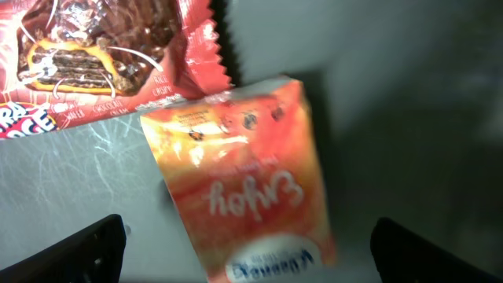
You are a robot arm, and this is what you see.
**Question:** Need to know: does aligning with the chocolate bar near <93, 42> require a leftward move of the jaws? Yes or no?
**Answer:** Yes

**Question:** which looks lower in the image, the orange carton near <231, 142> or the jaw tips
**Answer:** The jaw tips

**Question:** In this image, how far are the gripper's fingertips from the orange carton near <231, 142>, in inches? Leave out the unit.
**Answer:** 1.5

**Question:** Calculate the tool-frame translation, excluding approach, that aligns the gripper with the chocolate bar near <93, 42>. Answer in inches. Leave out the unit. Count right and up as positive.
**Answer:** (-2.0, 2.6)

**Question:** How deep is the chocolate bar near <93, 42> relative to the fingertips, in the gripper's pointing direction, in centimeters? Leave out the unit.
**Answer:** 1.7

